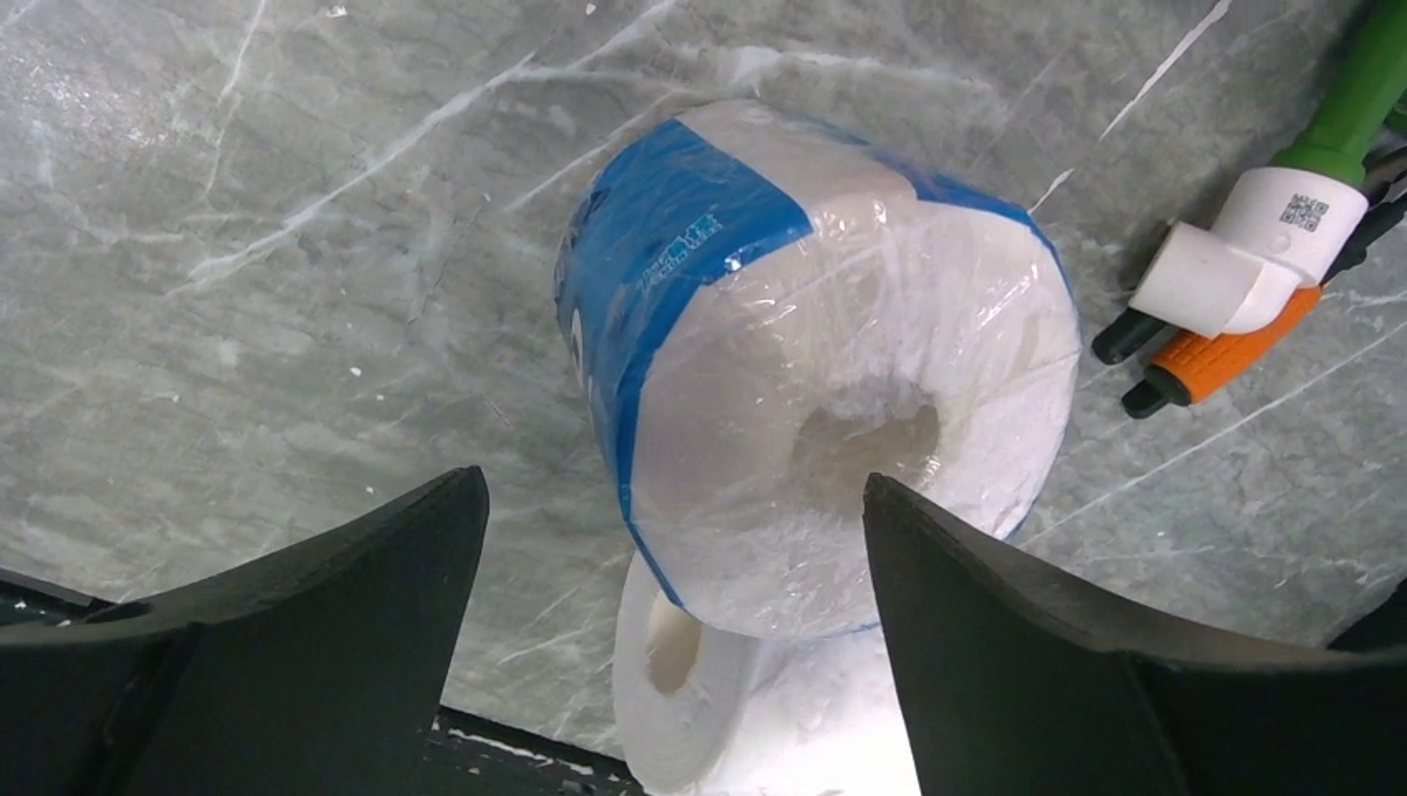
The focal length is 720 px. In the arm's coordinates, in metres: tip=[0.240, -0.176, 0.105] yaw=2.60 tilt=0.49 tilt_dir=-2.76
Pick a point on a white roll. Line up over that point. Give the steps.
White roll: pixel (754, 717)
Spot straight below the gripper: (672, 486)
Gap right in the image ≈ 0.021 m
Gap up in the image ≈ -0.080 m
Image right, in the arm's axes = (cos(yaw), sin(yaw)) = (cos(2.60), sin(2.60)) = (-0.857, 0.516)
Image up, in the arm's axes = (-sin(yaw), cos(yaw)) = (-0.516, -0.857)
Move = gap right * image right + gap up * image up = 0.021 * (-0.857, 0.516) + (-0.080) * (-0.516, -0.857) = (0.023, 0.079) m
Target = tip + move = (0.240, -0.176) + (0.023, 0.079) = (0.263, -0.097) m
Length of the move = sqrt(0.023^2 + 0.079^2) = 0.082 m
Lined up before moving (within 0.02 m)? 0.082 >= 0.02, so no
